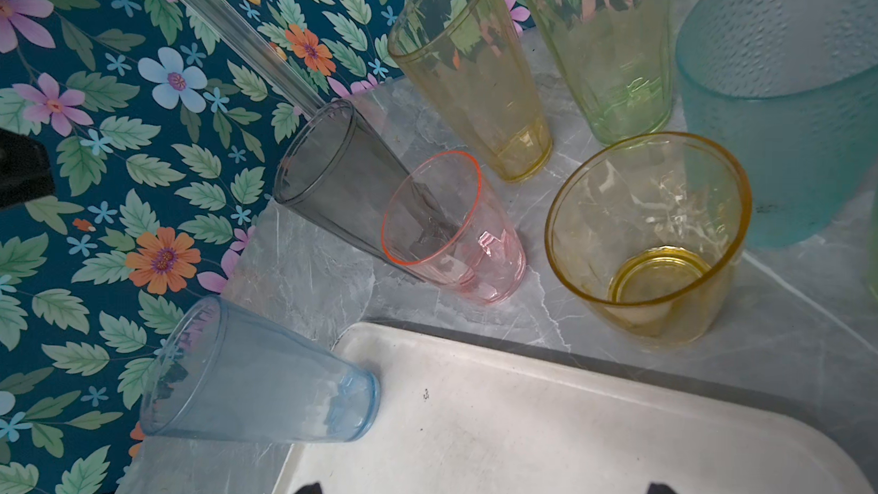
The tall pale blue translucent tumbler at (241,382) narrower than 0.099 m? yes
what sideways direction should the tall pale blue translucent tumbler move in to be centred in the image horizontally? right
